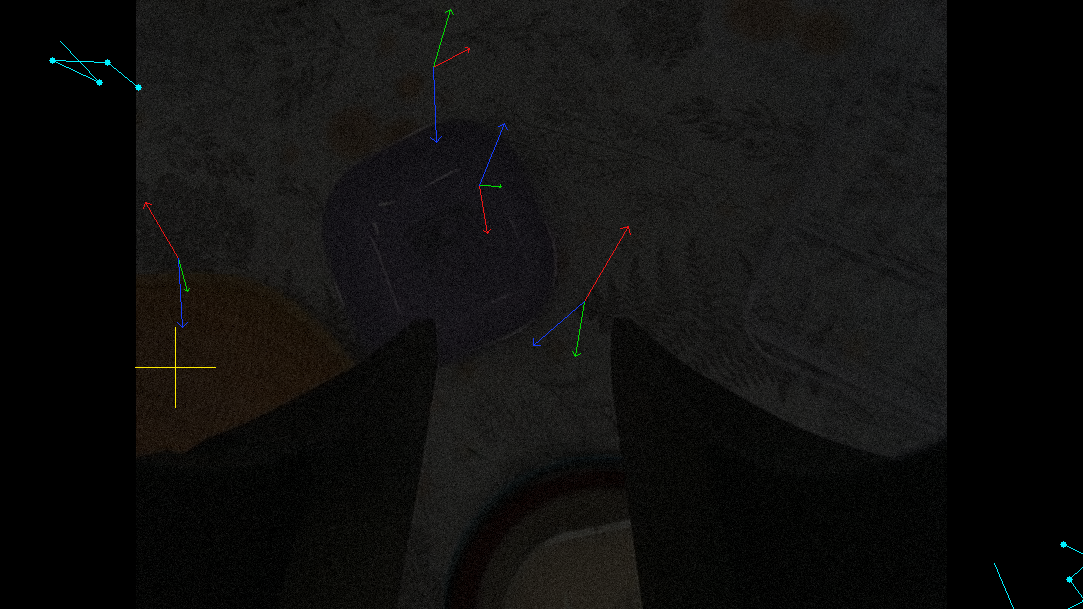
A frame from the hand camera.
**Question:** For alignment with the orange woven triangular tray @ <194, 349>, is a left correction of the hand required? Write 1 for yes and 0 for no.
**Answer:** 1

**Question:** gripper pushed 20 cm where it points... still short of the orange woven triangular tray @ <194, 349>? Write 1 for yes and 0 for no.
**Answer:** 0

